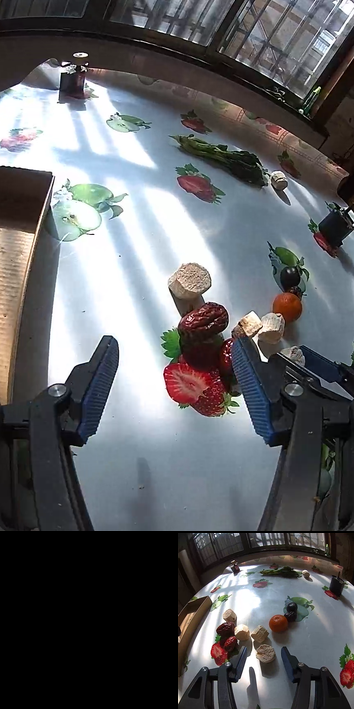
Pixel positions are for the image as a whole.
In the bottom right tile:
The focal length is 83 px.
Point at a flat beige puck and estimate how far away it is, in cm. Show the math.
Position in the image: (266, 654)
Edges: (255, 653), (275, 653)
Size in the image = 275 - 255 = 20 px
Physical size: about 2.8 cm
Distance = focal length * physical size / size in the image = 83 * 2.8 / 20 = 11.6 cm
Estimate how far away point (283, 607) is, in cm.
18.9
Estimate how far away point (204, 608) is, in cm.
22.7
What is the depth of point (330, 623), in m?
0.141
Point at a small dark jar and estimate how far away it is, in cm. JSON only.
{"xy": [235, 567], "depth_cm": 46.2}
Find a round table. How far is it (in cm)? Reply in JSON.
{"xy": [312, 641], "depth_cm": 13.0}
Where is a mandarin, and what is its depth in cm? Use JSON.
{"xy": [278, 622], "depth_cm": 13.6}
